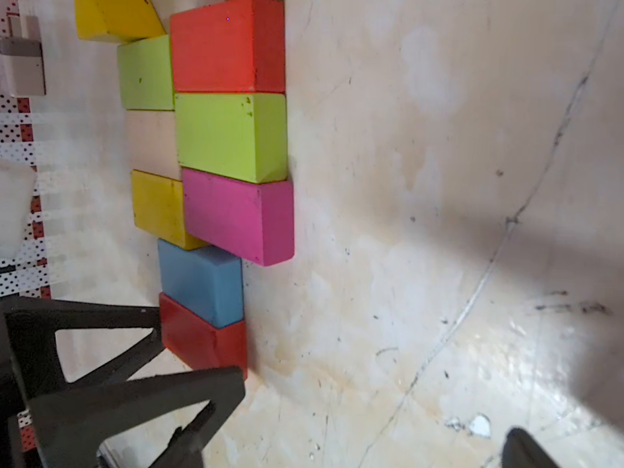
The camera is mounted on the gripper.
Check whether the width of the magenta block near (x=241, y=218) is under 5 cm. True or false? true
